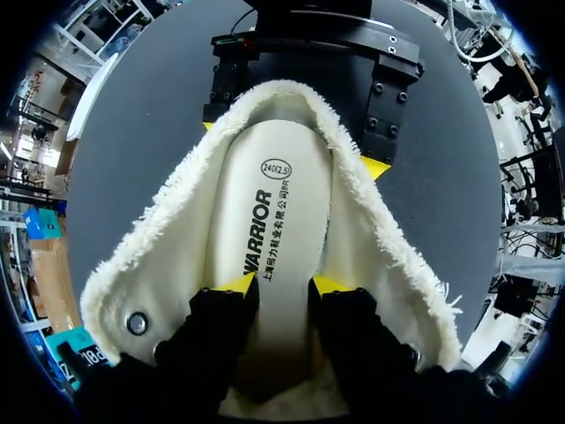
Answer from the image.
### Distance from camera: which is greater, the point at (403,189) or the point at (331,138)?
point at (403,189)

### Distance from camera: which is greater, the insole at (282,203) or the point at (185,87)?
point at (185,87)

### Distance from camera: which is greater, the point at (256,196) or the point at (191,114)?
point at (191,114)

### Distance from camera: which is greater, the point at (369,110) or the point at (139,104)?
point at (139,104)

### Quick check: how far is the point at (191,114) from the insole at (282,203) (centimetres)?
12.2

